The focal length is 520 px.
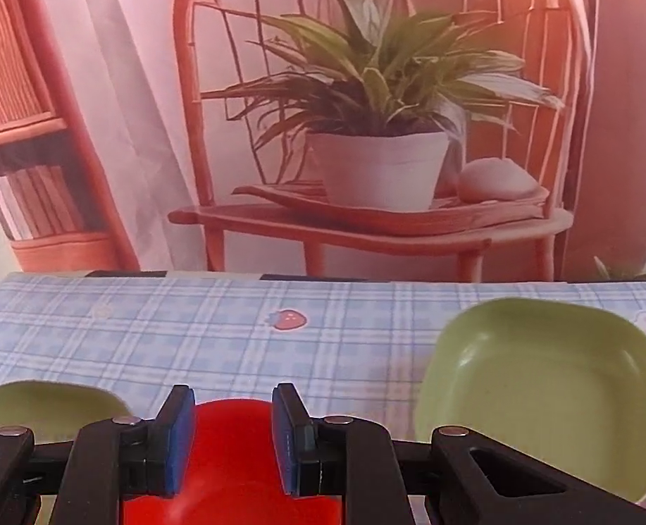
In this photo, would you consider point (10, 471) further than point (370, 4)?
No

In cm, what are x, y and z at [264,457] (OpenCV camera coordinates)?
(-2.9, 10.5, 26.8)

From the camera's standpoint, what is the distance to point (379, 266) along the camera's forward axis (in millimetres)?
597

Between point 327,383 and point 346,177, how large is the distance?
0.853ft

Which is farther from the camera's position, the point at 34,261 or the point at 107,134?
the point at 34,261

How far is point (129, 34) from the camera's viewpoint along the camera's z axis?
474 mm

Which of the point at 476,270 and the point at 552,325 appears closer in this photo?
the point at 552,325

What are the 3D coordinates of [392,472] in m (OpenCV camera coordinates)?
(0.012, 0.032, 0.077)

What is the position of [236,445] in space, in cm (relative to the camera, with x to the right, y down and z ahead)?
(-4.5, 9.9, 26.9)

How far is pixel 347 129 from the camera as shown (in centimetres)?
50.6

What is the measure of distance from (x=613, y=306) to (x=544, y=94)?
21.0cm

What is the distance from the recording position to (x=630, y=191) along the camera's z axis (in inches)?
20.04

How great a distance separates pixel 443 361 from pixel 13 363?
33.3 cm

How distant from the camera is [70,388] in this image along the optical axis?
12.12 inches

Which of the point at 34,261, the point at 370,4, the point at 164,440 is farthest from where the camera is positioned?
the point at 34,261

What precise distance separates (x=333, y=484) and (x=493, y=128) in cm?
46.4

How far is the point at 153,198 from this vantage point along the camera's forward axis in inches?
23.74

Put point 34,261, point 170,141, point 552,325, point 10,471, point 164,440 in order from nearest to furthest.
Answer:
point 10,471 < point 164,440 < point 552,325 < point 170,141 < point 34,261

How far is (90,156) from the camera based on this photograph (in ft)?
1.860

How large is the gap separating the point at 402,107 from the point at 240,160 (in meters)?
0.184

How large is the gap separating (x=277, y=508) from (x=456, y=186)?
1.236ft

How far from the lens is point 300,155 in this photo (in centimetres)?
53.9

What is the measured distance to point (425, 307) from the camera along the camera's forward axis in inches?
15.64
